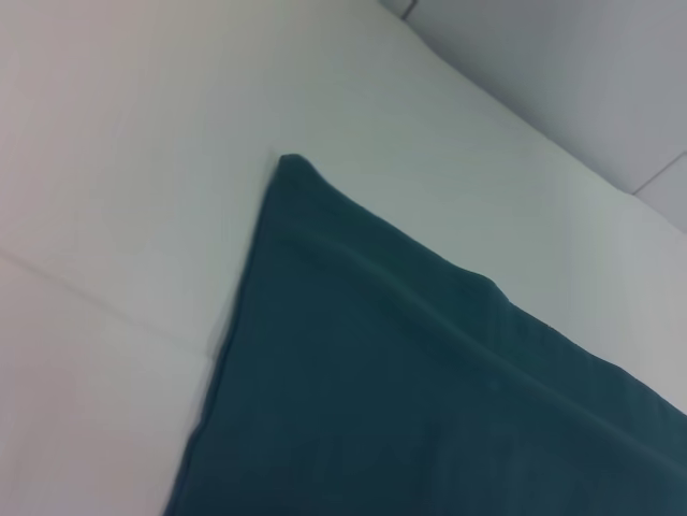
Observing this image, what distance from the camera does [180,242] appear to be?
0.344m

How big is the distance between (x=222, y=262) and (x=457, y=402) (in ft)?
0.522

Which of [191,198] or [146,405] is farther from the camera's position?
[191,198]

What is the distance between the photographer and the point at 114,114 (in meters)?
0.379

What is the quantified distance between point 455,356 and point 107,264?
218mm

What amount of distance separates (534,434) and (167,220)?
0.254 meters

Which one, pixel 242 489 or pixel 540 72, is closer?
pixel 242 489

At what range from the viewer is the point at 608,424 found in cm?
46.1

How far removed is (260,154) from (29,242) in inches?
7.11

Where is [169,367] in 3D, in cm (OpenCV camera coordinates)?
(-7.4, 4.6, 29.0)

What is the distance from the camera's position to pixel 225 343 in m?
0.315

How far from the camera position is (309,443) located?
0.998 ft

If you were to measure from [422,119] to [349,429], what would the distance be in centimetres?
38.0

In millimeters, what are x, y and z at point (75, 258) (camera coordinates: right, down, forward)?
(-118, -2, 300)

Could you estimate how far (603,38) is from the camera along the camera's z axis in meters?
0.725

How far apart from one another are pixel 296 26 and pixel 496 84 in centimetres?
28.5

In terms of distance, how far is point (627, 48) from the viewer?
2.396ft

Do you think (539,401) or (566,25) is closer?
(539,401)

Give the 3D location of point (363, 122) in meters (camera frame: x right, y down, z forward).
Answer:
(0.023, -0.118, 0.551)

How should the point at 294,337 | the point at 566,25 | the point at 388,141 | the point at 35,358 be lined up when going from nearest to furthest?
the point at 35,358 < the point at 294,337 < the point at 388,141 < the point at 566,25

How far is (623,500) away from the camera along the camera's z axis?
41.5 cm

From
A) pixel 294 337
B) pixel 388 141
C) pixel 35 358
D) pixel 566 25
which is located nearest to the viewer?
pixel 35 358

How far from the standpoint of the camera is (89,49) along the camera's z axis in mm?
404
